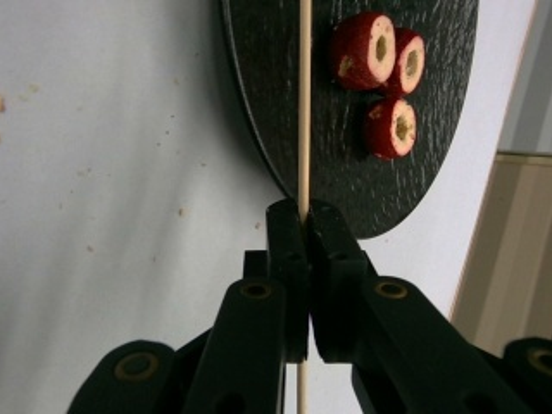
How far is it from the spot at (x=370, y=242) over to the round black textured slate plate at (x=402, y=188)?
The spot at (x=370, y=242) and the round black textured slate plate at (x=402, y=188) sit about 0.043 metres from each other.
How far is it from the spot at (x=407, y=171) over to the spot at (x=459, y=228)?
The spot at (x=407, y=171) and the spot at (x=459, y=228) sit about 0.190 metres from each other.
How far is it from the spot at (x=252, y=244) over to the spot at (x=297, y=266)?
The spot at (x=252, y=244) and the spot at (x=297, y=266) sit about 0.081 metres from each other.
How far is it from the spot at (x=0, y=137) over to the spot at (x=219, y=225)?
The spot at (x=0, y=137) and the spot at (x=219, y=225) sit about 0.075 metres from each other.
